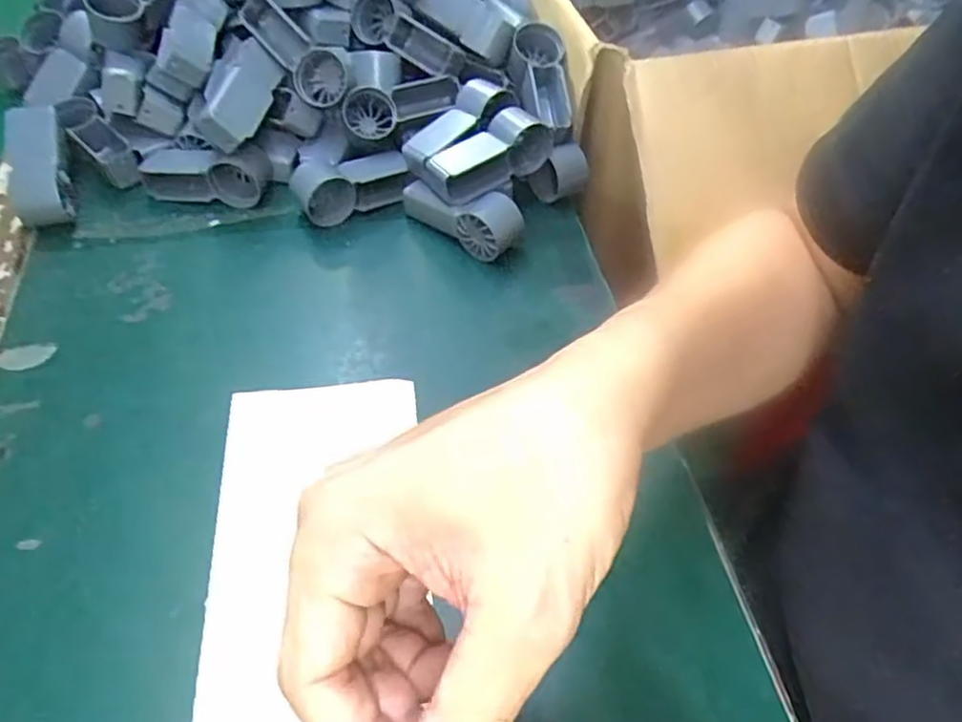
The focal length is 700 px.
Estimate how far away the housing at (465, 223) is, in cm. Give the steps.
Edges: (412, 182), (513, 246)
Real size ≈ 8.7 cm
Size in pixels = sqrt((513 - 412)^2 + (246 - 182)^2) = 120 px
Distance = focal length * real size / size in pixels = 700 * 8.7 / 120 = 50.7 cm
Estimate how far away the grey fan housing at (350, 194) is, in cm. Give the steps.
Edges: (298, 201), (404, 160)
Real size ≈ 8.6 cm
Size in pixels = sqrt((404 - 298)^2 + (201 - 160)^2) = 114 px
Distance = focal length * real size / size in pixels = 700 * 8.6 / 114 = 52.8 cm
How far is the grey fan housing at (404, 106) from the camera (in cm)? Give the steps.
Edges: (341, 117), (454, 103)
Real size ≈ 8.6 cm
Size in pixels = sqrt((454 - 341)^2 + (117 - 103)^2) = 114 px
Distance = focal length * real size / size in pixels = 700 * 8.6 / 114 = 52.8 cm
